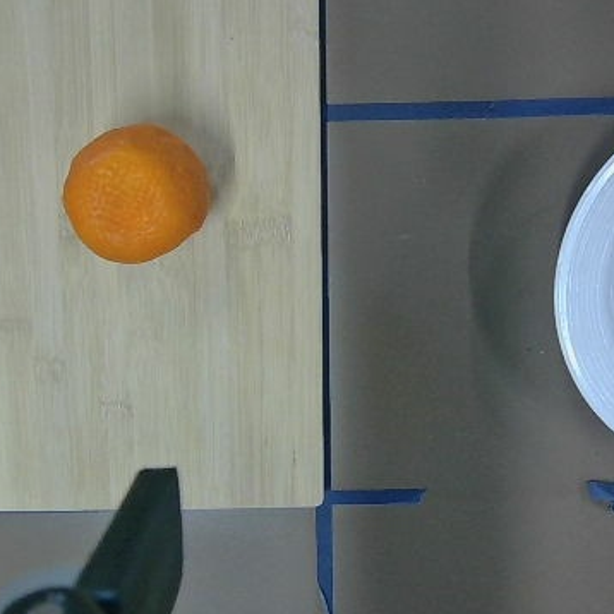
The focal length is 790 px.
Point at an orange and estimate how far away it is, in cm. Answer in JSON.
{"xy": [136, 191], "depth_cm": 39.1}
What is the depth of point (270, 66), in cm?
45.1
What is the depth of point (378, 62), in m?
0.456
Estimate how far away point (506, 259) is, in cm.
47.7
